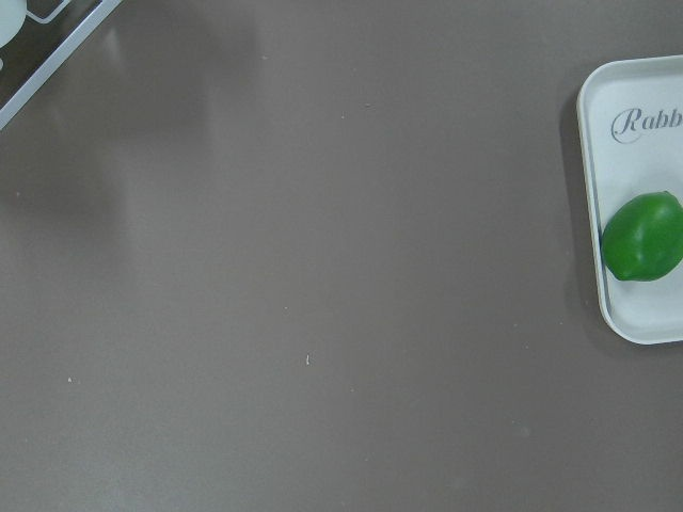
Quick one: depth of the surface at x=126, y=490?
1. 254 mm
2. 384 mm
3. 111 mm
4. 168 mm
2. 384 mm
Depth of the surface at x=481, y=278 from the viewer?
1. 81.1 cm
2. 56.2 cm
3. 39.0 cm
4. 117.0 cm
3. 39.0 cm
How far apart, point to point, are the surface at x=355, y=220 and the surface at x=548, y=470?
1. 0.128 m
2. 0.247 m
2. 0.247 m
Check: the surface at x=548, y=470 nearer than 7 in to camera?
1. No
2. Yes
1. No
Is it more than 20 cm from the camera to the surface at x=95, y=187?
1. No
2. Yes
2. Yes
